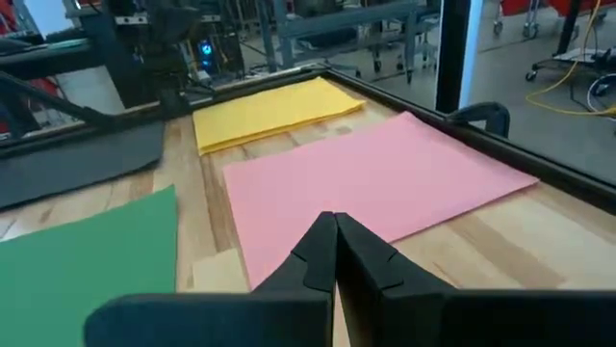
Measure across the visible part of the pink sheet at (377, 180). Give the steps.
Real size ~ 29.7 cm
Opposite edges: (236, 228), (472, 149)
Size in the image = sqrt((472 - 236)**2 + (228 - 149)**2) = 249 px
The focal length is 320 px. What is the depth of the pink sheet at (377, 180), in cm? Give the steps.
Distance = focal length * real size / size in the image = 320 * 29.7 / 249 = 38.2 cm
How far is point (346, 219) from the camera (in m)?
0.099
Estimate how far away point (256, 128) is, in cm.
54.9
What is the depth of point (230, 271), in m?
0.275
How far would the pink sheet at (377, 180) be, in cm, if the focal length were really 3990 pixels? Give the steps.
Distance = focal length * real size / size in the image = 3990 * 29.7 / 249 = 475.9 cm
